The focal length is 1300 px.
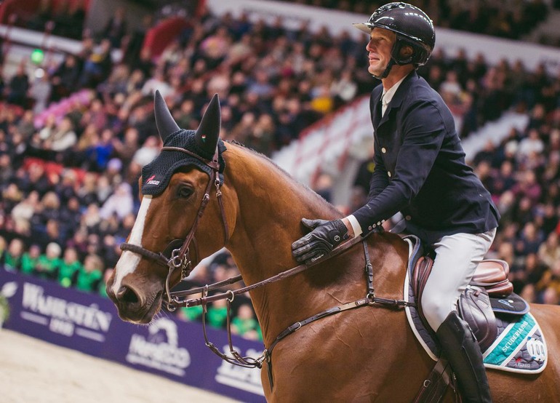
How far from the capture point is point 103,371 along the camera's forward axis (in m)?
18.5

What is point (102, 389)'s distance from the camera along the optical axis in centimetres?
1630

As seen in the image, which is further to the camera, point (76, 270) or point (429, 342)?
point (76, 270)

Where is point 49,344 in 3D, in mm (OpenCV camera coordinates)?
(-3780, 2339, 21219)

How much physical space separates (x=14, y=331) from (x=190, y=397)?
19.5 ft

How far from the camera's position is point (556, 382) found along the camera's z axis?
7.50 m

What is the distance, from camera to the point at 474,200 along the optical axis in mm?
7406

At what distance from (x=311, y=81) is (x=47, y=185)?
7024 millimetres

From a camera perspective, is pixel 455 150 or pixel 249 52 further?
pixel 249 52

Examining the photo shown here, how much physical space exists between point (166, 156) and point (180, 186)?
0.83ft

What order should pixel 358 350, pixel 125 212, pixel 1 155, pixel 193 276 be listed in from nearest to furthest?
1. pixel 358 350
2. pixel 193 276
3. pixel 125 212
4. pixel 1 155

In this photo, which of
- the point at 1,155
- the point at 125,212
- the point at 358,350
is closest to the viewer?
the point at 358,350

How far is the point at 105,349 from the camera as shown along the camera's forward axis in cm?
2028

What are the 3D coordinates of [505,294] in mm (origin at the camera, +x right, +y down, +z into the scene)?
(1353, 560, 7766)

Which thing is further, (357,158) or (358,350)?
(357,158)

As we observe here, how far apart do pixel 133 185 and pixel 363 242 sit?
19.6m

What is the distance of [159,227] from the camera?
6555mm

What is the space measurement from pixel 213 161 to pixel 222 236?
0.43m

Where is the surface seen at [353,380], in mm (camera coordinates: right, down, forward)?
(381, 930, 6750)

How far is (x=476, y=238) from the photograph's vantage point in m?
7.35

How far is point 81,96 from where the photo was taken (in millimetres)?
37656

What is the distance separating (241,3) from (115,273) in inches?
1381

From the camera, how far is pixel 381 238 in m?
7.57
